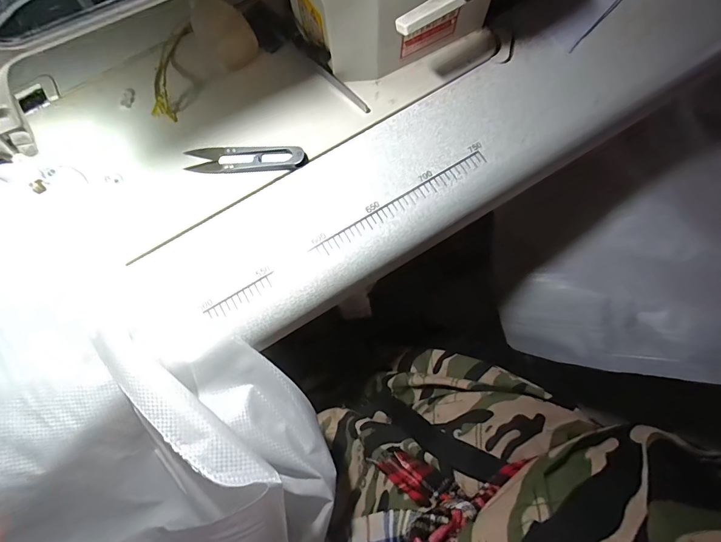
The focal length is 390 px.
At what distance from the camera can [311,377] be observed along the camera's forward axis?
1.814ft

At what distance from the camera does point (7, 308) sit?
0.299 meters

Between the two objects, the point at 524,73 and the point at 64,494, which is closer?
the point at 64,494

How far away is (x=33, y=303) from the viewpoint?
0.299 metres

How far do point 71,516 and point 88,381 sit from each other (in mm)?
126

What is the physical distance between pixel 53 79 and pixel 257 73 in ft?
0.605

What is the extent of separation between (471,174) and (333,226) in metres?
0.121

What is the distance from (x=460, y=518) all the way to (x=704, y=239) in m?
0.411

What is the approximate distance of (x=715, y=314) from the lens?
43.1 cm

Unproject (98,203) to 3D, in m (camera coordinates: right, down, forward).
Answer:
(-0.216, -0.055, 0.325)

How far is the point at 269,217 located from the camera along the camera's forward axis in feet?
1.048

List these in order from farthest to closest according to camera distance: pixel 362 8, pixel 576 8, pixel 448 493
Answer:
pixel 576 8 > pixel 448 493 > pixel 362 8

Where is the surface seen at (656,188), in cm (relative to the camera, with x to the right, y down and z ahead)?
(37.0, -10.3, 49.0)

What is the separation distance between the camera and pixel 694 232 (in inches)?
17.68

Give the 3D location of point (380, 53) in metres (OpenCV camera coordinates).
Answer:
(0.017, -0.177, 0.319)

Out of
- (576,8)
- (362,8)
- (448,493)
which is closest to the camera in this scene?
(362,8)

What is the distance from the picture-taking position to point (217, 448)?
25.9 cm

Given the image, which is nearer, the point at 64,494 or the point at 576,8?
the point at 64,494

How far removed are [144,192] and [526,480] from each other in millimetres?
368

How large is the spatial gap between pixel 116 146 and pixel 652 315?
0.592m

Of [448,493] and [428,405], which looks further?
[428,405]

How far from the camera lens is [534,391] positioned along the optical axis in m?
0.410

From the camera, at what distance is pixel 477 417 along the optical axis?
0.383 meters
